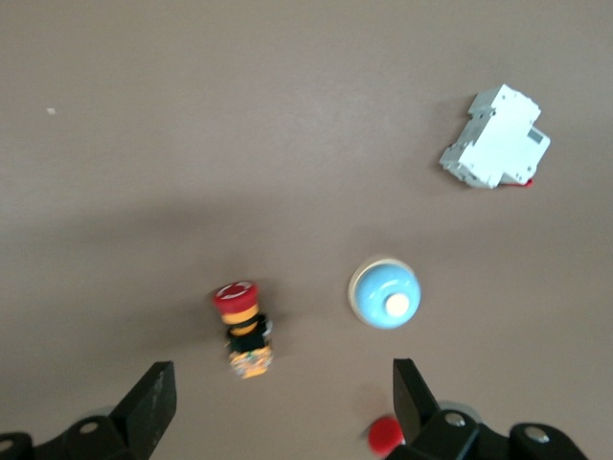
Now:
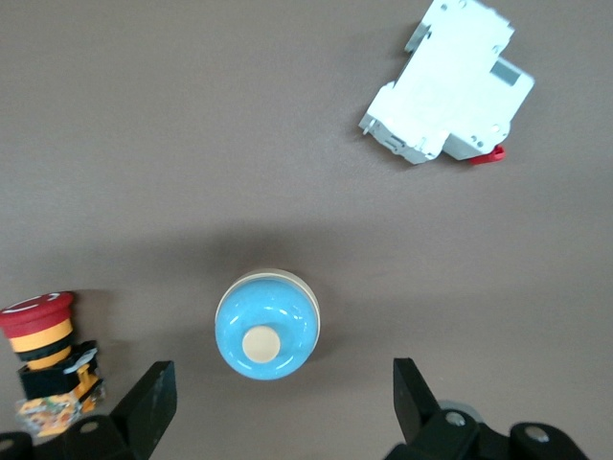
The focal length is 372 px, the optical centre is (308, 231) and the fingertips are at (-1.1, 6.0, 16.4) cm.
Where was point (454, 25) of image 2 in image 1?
[509, 108]
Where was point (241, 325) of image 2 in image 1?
[382, 294]
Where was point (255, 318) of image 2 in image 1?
[391, 289]
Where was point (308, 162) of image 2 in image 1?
[406, 184]
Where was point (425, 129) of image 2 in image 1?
[491, 170]
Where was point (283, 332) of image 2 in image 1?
[407, 296]
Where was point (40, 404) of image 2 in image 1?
[246, 356]
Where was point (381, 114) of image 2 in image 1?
[466, 161]
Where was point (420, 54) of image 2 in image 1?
[489, 125]
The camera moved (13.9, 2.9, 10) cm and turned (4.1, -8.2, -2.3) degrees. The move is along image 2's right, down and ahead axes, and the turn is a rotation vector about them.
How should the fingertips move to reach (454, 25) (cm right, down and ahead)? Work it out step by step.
Same point in image 1: (509, 108)
Lens distortion: small
Without the rotation = (509, 108) rotated by (-4.1, 8.2, 2.3) degrees = (584, 137)
Parallax in x = 584 − 454 = 130 px
Pixels from centre = 584 − 308 = 276 px
Depth = (focal length × move right − pixels from centre × move ahead) ÷ parallax = (372 × 13.9 − 276 × 10) ÷ 130 = (5170.8 − 2760) ÷ 130 = 2410.8 ÷ 130 = 18.5 cm
Right of the camera ≈ 7.4 cm
Down from the camera ≈ -10.4 cm
Offset = (right, down, depth) − fingertips = (7.4, -10.4, 18.5) − (-1.1, 6.0, 16.4) = (8.5, -16.4, 2.1) cm
Between the fingers? no
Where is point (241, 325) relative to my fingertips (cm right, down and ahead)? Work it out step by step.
Same point in image 1: (382, 294)
Lens distortion: small
Without the rotation = (382, 294) rotated by (-4.1, 8.2, 2.3) degrees = (438, 329)
Parallax in x = 438 − 241 = 197 px
Pixels from centre = 438 − 308 = 130 px
Depth = (focal length × move right − pixels from centre × move ahead) ÷ parallax = (372 × 13.9 − 130 × 10) ÷ 197 = (5170.8 − 1300) ÷ 197 = 3870.8 ÷ 197 = 19.6 cm
Right of the camera = (x − centre x) × depth ÷ focal length = (241 − 308) × 19.6 ÷ 372 = -3.5 cm
Down from the camera = (y − centre y) × depth ÷ focal length = (325 − 231) × 19.6 ÷ 372 = 5.0 cm
Offset = (right, down, depth) − fingertips = (-3.5, 5.0, 19.6) − (-1.1, 6.0, 16.4) = (-2.4, -1.0, 3.2) cm
Between the fingers? no
